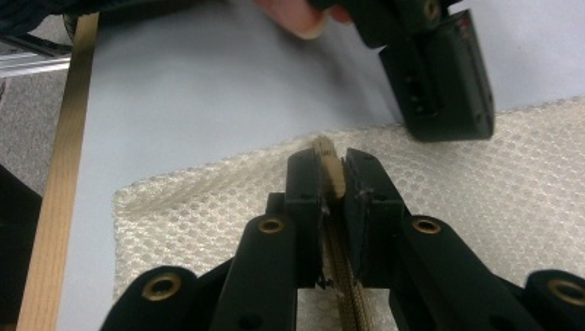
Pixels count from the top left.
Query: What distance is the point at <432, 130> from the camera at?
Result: From where the picture was taken, the point at <432, 130> is about 0.100 metres away.
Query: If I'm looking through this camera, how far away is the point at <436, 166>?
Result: Relative to the camera, the point at <436, 166> sits at a depth of 0.116 metres.
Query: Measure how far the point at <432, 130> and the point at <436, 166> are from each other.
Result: The estimated distance from the point at <436, 166> to the point at <432, 130> is 0.022 metres.
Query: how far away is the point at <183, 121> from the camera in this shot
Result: The camera sees the point at <183, 121> at a depth of 0.136 metres.
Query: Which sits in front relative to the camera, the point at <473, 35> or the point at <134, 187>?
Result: Comparing the point at <473, 35> with the point at <134, 187>, the nearer to the camera is the point at <473, 35>.
